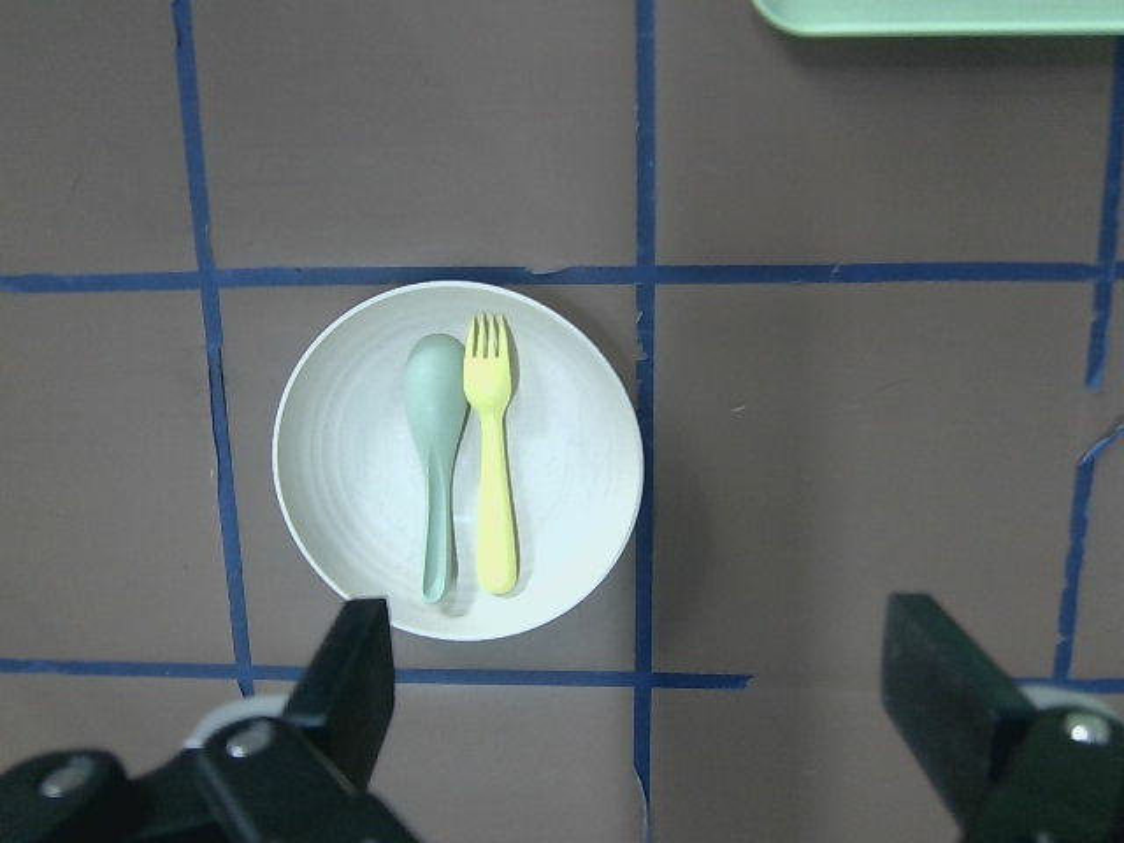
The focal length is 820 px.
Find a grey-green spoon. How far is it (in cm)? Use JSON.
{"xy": [434, 390], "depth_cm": 43.7}
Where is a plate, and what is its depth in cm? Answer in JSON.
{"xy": [348, 487], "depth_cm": 46.3}
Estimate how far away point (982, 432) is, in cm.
44.6
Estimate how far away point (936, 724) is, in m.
0.123
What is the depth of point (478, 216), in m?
0.437
